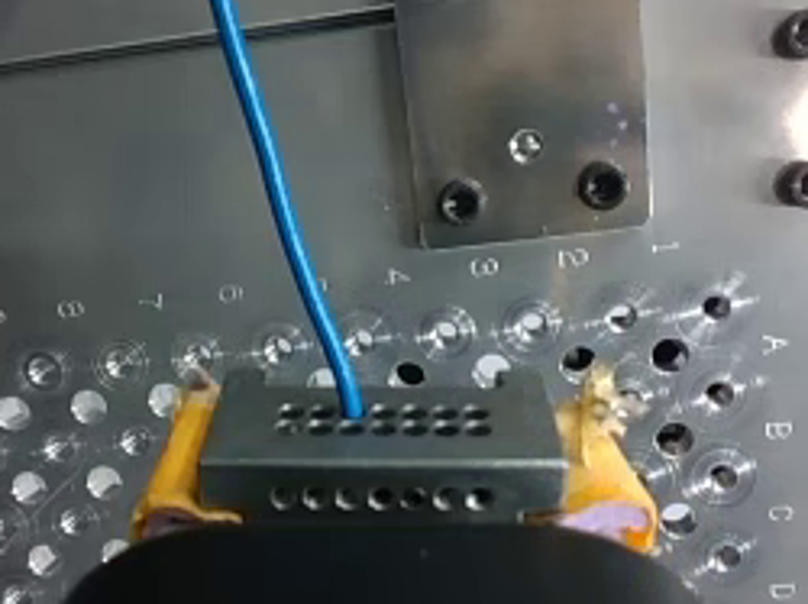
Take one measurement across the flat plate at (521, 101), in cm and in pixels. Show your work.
True span ~ 5.1 cm
Opposite edges: (408, 110), (644, 97)
Span in pixels = sqrt((644 - 408)**2 + (110 - 97)**2) = 236 px
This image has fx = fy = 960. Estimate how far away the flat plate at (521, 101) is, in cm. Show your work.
Distance from the camera = focal length * true span / span in pixels = 960 * 5.1 / 236 = 20.7 cm
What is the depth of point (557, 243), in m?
0.221
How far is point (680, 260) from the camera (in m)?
0.219
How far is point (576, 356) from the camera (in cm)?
23.0
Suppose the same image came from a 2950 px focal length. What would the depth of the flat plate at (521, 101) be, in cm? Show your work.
Distance from the camera = focal length * true span / span in pixels = 2950 * 5.1 / 236 = 63.7 cm
